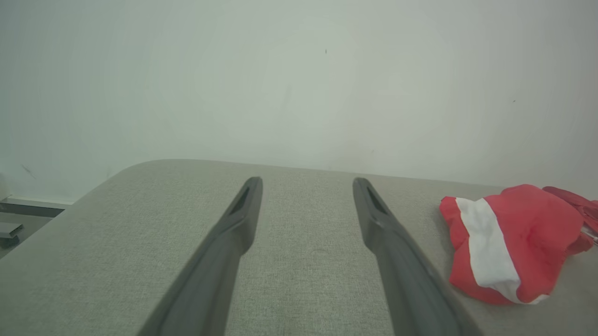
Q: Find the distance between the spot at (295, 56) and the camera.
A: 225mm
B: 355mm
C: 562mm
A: C
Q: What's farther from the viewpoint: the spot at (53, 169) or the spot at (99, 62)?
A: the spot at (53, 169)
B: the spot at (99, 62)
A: A
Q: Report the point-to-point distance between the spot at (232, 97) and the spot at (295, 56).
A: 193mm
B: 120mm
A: A
